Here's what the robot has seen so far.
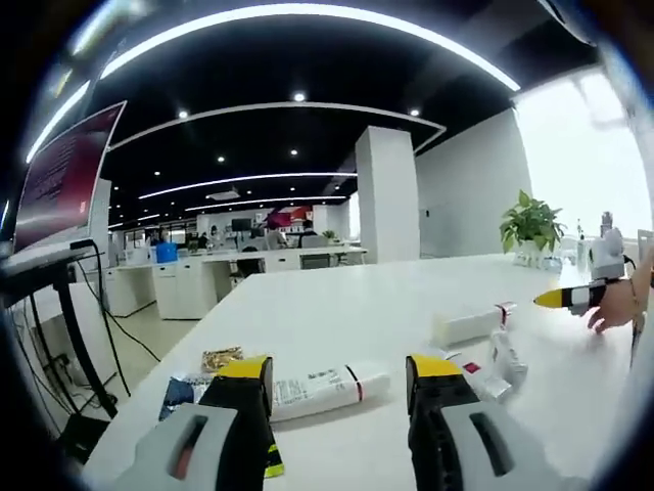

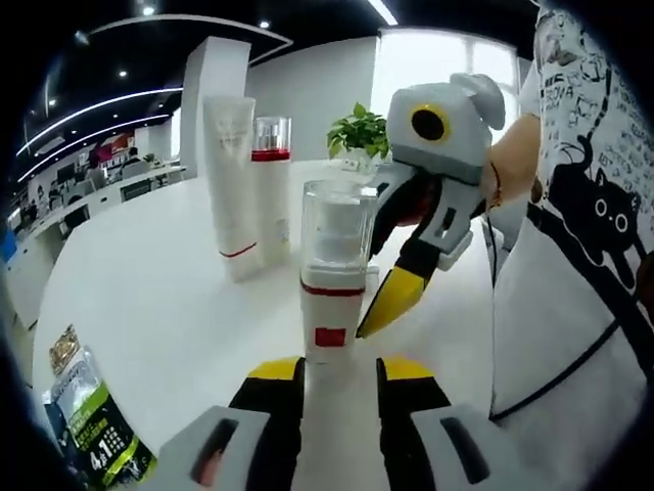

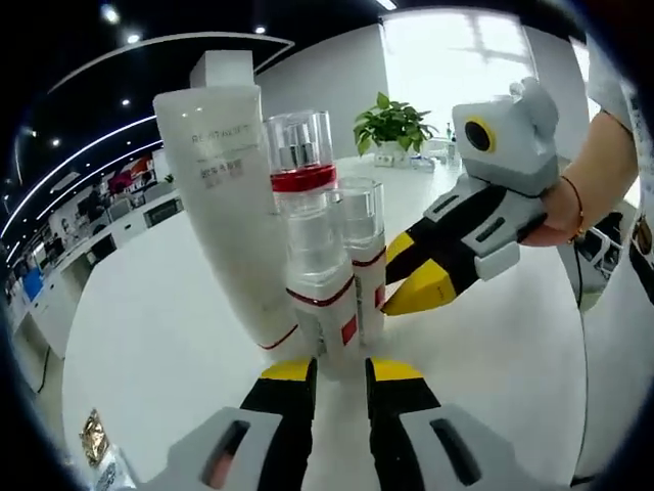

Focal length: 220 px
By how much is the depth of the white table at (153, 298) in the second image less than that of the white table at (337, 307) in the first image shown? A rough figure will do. 0.3 meters.
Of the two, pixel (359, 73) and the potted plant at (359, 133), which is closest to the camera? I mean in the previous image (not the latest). The potted plant at (359, 133).
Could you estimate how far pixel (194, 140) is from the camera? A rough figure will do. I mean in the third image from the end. Approx. 2.6 meters.
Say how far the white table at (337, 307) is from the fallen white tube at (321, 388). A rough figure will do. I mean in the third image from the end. Approx. 0.3 meters.
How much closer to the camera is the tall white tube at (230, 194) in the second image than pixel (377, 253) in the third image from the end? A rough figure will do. 2.6 meters.
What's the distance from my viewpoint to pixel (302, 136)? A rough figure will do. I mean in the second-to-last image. Approx. 2.5 meters.
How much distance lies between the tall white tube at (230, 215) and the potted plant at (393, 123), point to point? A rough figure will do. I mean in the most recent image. Approx. 1.0 meters.
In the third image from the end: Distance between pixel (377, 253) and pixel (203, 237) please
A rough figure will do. Approx. 4.1 meters.
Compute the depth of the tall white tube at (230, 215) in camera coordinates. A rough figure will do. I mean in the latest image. Approx. 0.1 meters.
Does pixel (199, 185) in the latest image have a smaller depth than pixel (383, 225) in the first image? Yes.
